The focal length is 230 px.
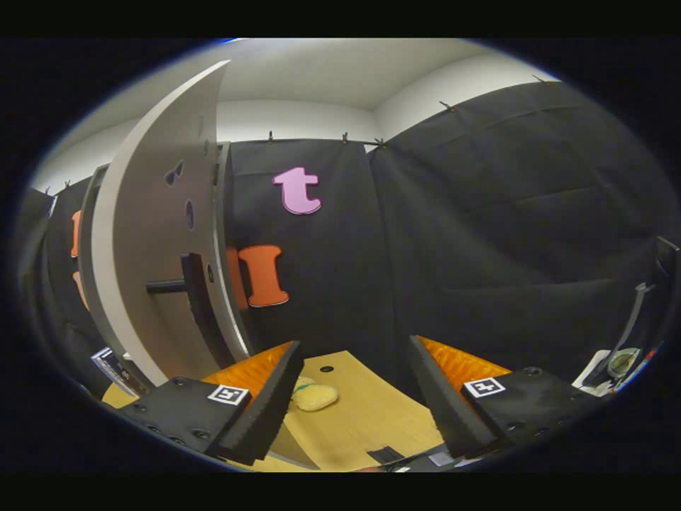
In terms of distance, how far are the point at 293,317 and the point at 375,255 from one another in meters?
0.507

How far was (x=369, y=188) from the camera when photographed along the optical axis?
1150 mm

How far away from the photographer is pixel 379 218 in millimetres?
1143

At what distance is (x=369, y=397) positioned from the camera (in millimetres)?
549

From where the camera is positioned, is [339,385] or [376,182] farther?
[376,182]

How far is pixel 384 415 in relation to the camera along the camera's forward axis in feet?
1.504

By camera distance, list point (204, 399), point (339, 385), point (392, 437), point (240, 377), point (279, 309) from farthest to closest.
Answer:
point (279, 309)
point (339, 385)
point (392, 437)
point (240, 377)
point (204, 399)

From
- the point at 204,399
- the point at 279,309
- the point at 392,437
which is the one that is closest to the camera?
the point at 204,399

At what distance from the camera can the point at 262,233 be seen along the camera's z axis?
0.948 meters

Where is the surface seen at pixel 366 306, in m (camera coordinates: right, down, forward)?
(0.120, 0.272, 1.058)

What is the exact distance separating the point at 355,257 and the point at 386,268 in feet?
0.566

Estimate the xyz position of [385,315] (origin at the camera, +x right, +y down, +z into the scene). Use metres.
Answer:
(0.218, 0.334, 1.081)

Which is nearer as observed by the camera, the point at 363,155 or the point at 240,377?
the point at 240,377

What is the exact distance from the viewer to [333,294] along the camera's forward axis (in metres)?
1.020

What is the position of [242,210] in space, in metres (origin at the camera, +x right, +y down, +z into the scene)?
(-0.421, -0.225, 0.926)

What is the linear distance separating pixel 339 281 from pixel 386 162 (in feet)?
2.432

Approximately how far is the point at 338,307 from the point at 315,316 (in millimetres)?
116

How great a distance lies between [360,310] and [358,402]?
552 mm

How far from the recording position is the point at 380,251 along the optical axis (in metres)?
1.117

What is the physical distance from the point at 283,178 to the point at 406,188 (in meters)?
0.576

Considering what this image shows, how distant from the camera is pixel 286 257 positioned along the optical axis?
97.7 cm

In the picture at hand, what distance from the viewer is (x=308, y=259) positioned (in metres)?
1.008

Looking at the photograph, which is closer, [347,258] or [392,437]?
[392,437]
